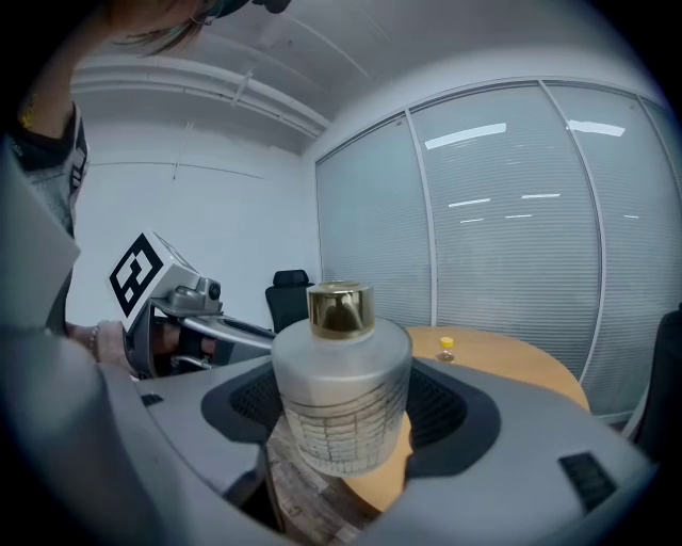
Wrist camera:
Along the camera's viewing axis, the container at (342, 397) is 0.05 metres out.
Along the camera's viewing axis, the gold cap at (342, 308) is 0.06 metres out.
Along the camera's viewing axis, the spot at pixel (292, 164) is 1.69 metres out.
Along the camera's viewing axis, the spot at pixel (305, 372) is 0.05 metres out.
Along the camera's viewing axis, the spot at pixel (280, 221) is 1.61 metres out.
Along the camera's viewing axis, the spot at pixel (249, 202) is 1.39 metres out.
